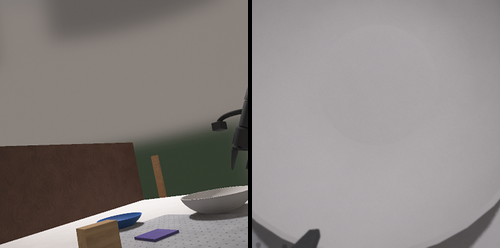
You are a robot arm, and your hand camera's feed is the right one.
[request] Right or left: which way to slide the gripper toward the bowl seen at (369, 112)?
[reply] From what I can see, left.
[request] How far ahead of the fingertips, along the gripper's axis, is the bowl seen at (369, 112), in inches?
[reply] About 4.3 in.
